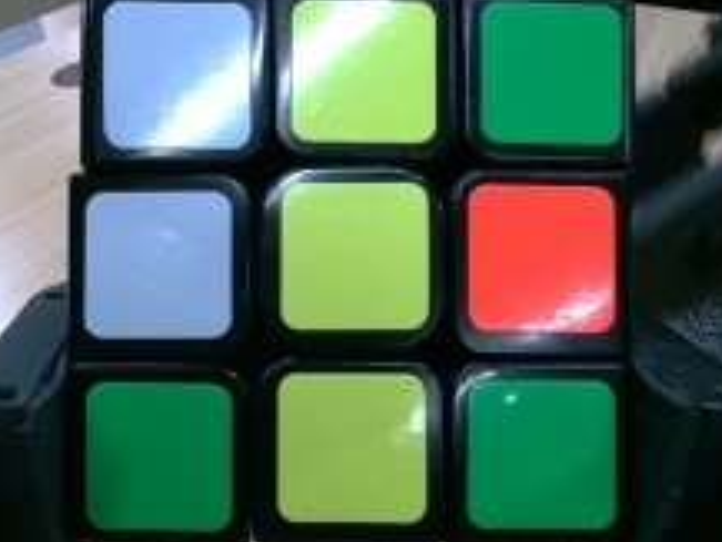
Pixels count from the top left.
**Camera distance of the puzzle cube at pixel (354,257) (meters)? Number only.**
0.079

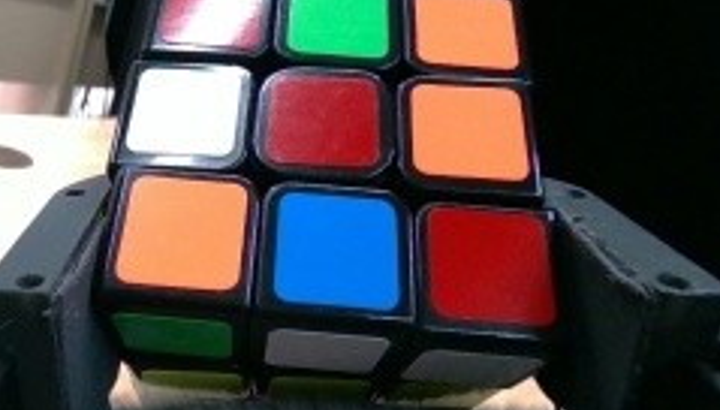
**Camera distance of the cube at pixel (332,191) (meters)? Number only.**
0.092

